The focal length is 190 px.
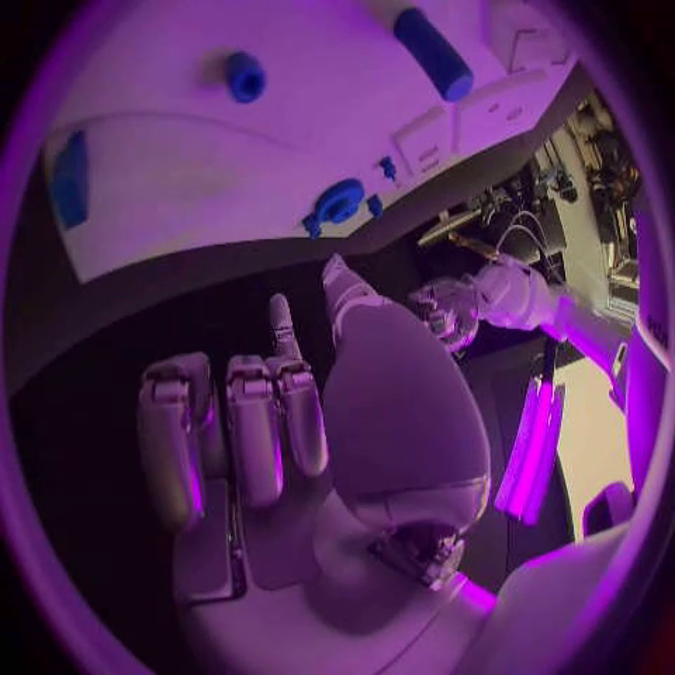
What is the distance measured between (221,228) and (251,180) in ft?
0.18

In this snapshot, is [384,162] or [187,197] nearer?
[187,197]

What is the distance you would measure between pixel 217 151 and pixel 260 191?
5.9 cm

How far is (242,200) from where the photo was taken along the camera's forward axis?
0.13 metres

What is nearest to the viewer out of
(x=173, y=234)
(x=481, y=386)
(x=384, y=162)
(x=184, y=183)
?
(x=184, y=183)

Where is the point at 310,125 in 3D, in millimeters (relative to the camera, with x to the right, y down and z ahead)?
(-13, -106, 90)

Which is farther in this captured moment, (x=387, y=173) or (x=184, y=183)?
(x=387, y=173)

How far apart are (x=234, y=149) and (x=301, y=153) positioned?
0.05m

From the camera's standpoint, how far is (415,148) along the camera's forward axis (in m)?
0.15

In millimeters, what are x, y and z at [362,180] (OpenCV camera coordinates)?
(35, -145, 189)

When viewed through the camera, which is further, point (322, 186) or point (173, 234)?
point (322, 186)

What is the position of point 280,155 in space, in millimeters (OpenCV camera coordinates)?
(-35, -100, 105)

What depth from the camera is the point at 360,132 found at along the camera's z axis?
0.11 metres

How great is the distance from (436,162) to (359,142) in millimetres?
142

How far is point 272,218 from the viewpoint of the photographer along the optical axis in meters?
0.18

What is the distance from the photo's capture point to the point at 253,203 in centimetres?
14.1

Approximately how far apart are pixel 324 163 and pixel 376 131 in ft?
0.16

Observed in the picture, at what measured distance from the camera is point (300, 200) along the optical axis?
174 mm

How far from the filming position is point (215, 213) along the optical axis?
12.5 cm

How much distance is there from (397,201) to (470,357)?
109.87 inches

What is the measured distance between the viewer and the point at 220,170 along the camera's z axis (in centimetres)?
8.9

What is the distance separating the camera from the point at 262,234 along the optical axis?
0.659ft

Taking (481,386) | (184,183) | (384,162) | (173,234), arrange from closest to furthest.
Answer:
(184,183)
(173,234)
(384,162)
(481,386)
